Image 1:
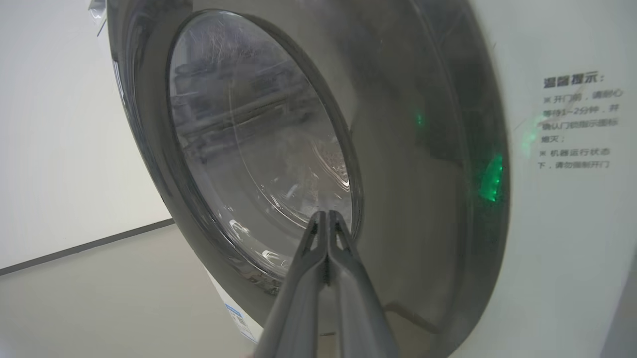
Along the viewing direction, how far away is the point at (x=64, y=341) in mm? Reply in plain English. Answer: The photo places the point at (x=64, y=341) at a depth of 763 mm.
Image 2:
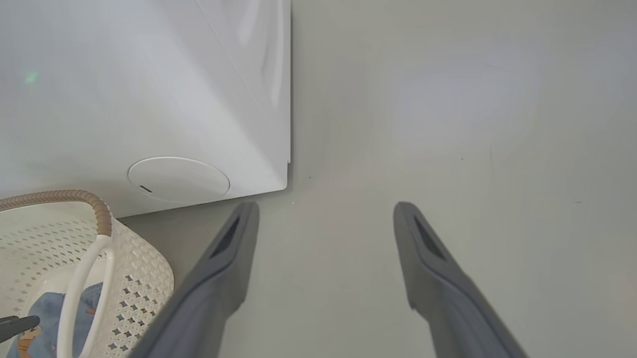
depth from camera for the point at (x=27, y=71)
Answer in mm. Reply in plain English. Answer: Seen from the camera, the point at (x=27, y=71) lies at a depth of 227 mm.
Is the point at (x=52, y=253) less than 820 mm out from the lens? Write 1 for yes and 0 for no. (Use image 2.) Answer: 1
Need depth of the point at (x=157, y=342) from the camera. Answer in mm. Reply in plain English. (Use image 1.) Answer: In camera coordinates, the point at (x=157, y=342) has a depth of 681 mm.
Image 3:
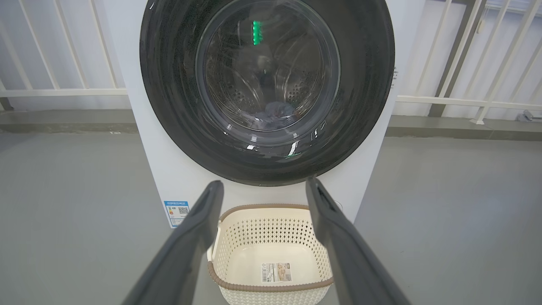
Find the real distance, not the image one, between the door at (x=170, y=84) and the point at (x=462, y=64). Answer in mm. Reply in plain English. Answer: The straight-line distance between the door at (x=170, y=84) and the point at (x=462, y=64) is 1687 mm.
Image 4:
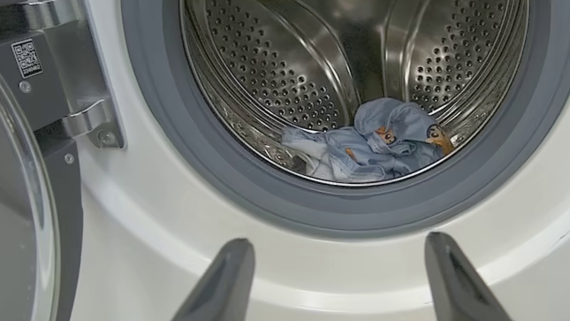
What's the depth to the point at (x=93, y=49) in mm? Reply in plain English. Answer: The point at (x=93, y=49) sits 320 mm from the camera.
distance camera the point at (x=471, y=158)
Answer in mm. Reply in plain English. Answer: As far as I can tell, the point at (x=471, y=158) is 352 mm from the camera.
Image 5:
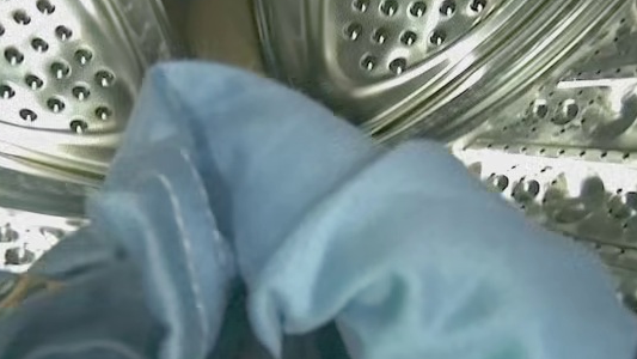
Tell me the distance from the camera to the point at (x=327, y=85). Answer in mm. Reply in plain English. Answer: The point at (x=327, y=85) sits 318 mm from the camera.
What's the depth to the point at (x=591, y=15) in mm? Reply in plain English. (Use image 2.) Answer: From where the picture was taken, the point at (x=591, y=15) is about 439 mm away.
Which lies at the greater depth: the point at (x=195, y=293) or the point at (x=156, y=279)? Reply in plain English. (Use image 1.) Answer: Of the two, the point at (x=195, y=293) and the point at (x=156, y=279), the farther is the point at (x=156, y=279).
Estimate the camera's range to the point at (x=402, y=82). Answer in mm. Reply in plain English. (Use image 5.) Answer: The photo places the point at (x=402, y=82) at a depth of 326 mm.
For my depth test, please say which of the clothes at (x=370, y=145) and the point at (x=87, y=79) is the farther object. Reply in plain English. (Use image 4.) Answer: Of the two, the clothes at (x=370, y=145) and the point at (x=87, y=79), the farther is the clothes at (x=370, y=145).
